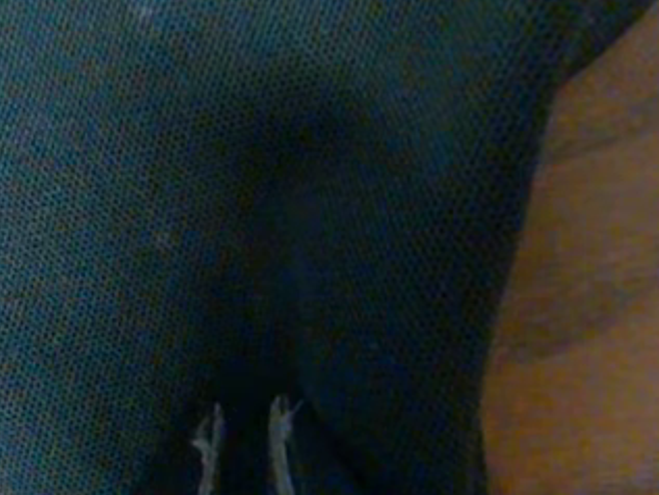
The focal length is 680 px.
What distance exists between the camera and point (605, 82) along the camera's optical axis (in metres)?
0.094

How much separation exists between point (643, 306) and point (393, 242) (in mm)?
34

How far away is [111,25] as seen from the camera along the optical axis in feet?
0.318

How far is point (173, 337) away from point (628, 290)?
0.207 feet

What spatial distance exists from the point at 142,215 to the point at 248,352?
26 millimetres

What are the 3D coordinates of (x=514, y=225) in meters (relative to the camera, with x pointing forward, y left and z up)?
(0.090, -0.023, 0.003)

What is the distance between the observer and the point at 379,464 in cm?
9.2

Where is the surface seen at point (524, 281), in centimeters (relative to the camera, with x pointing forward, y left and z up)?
(9.6, -2.6, -0.4)

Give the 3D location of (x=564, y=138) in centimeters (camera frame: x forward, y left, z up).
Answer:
(9.5, -3.2, 1.5)

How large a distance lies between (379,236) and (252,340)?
25 millimetres

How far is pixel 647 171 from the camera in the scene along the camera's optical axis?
9.4 centimetres

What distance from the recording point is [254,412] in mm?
100

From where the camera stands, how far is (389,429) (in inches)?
3.63

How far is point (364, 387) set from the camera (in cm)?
9.3

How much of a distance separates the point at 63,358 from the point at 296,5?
0.207ft

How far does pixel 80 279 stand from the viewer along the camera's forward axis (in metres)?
0.100

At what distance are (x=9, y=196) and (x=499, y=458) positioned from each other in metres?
0.082

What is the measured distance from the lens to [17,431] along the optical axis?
0.102 metres
